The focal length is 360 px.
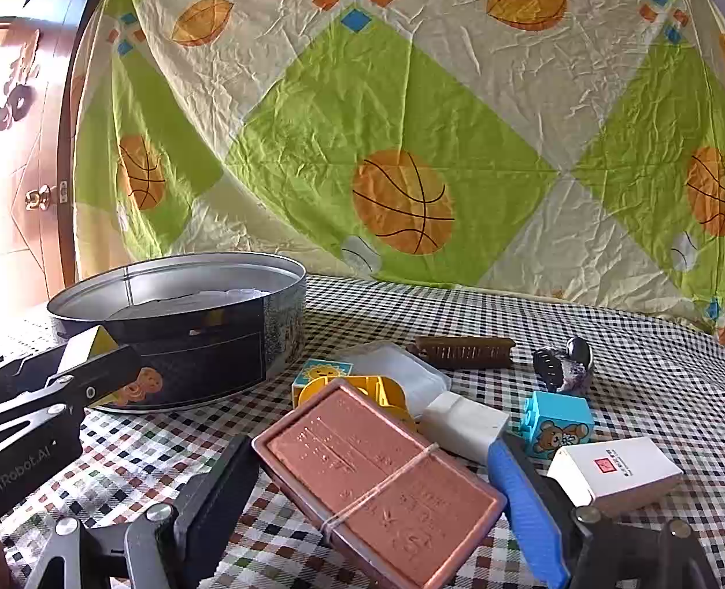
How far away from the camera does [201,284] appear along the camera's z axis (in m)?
0.45

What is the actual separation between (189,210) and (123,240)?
8.12 inches

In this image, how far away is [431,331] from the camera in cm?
38.4

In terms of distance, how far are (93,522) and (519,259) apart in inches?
22.64

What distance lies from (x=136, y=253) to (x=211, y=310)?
581mm

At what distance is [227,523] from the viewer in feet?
0.25

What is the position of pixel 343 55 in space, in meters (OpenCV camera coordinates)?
(-0.032, -0.379, 0.465)

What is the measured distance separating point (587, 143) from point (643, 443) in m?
0.46

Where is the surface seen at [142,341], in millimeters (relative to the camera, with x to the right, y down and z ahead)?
(-141, 25, 195)

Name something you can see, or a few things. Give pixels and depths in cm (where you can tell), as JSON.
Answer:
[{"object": "blue bear brick", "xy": [559, 421], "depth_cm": 17.4}, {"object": "white block", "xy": [463, 421], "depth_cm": 18.9}, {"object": "sun-picture block", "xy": [313, 372]}, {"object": "white card box", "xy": [617, 473], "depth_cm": 13.0}, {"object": "brown comb", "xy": [466, 352], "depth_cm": 29.5}, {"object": "rubber band", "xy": [404, 468]}]

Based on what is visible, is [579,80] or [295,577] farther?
[579,80]

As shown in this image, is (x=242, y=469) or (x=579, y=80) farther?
(x=579, y=80)

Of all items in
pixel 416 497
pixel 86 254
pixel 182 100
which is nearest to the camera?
pixel 416 497

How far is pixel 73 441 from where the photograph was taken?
8.2 cm

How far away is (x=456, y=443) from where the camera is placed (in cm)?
18.5

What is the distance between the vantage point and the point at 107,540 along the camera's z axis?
0.170 ft

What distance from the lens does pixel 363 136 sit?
19.62 inches

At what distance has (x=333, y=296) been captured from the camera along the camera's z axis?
494mm
